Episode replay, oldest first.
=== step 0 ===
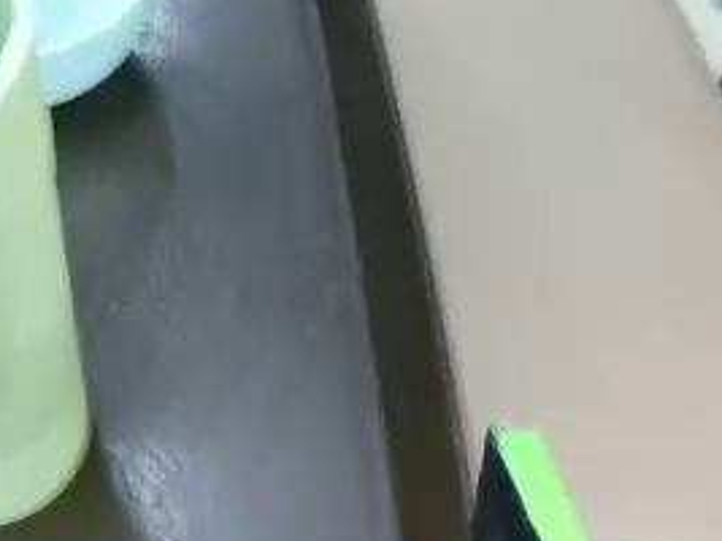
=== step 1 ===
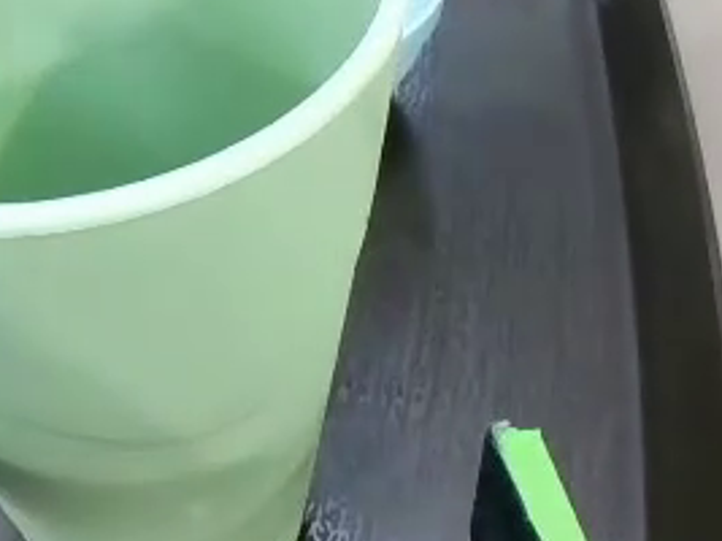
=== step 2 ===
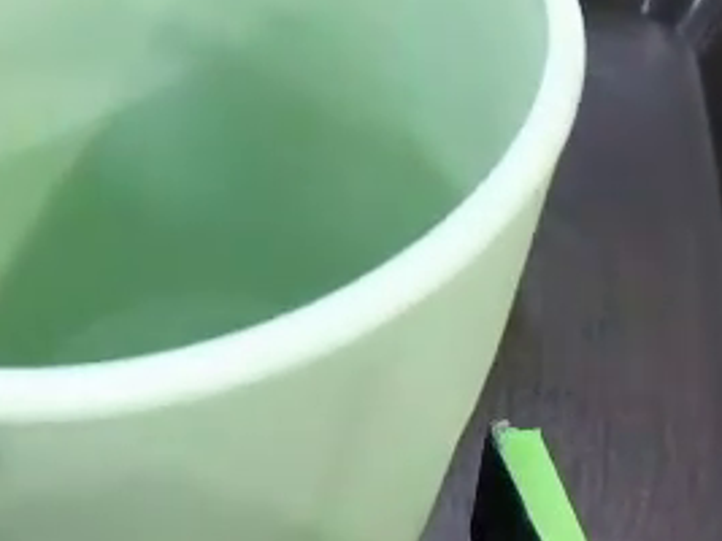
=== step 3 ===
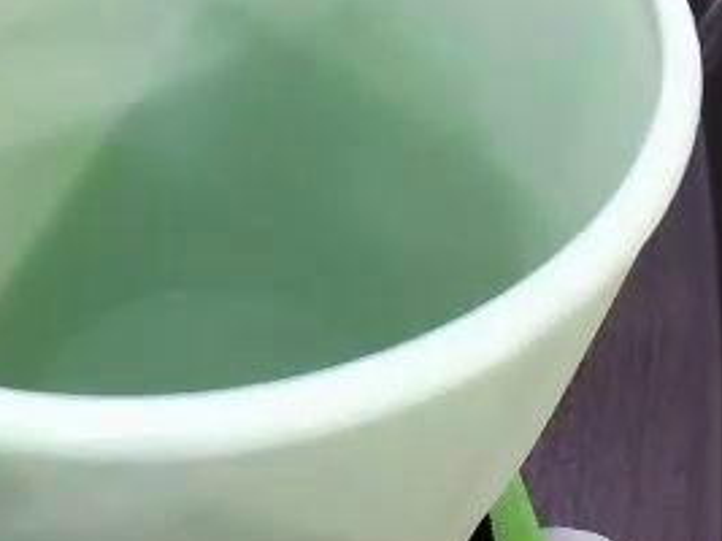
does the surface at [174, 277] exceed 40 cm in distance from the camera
no
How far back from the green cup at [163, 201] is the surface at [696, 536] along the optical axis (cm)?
8.3
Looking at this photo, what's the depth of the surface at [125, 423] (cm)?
5.1
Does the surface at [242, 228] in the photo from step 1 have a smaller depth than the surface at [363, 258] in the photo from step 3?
yes
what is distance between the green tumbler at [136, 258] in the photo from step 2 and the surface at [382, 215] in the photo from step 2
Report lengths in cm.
3.9
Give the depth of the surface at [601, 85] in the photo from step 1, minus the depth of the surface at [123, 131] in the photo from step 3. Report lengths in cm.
21.9
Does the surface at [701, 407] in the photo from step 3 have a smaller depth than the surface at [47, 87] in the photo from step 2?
no
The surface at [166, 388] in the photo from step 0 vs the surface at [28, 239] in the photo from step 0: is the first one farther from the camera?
yes
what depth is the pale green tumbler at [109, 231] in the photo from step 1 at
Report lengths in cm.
8.5
